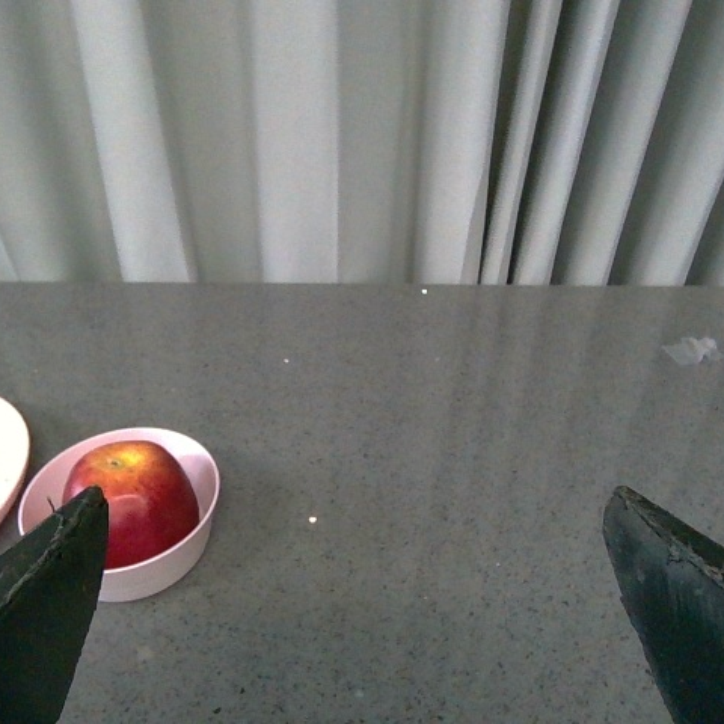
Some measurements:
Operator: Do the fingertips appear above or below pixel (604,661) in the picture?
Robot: In the picture, the fingertips are above pixel (604,661).
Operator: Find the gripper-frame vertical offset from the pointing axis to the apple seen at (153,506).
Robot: The TCP, moving up or down in the gripper's own frame to center on the apple seen at (153,506), needs to go 16.9 centimeters down.
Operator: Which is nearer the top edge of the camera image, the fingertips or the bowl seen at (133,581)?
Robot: The fingertips are nearer the top of the camera image than the bowl seen at (133,581).
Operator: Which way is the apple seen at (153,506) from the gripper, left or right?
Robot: Easy: left.
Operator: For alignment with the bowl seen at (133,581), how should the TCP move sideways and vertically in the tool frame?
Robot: That's 10.7 centimeters to the left and 20.5 centimeters down.
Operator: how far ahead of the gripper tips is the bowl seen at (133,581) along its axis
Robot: About 15.8 centimeters along the axis.
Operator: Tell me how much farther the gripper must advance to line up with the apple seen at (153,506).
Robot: Approximately 18.1 centimeters.
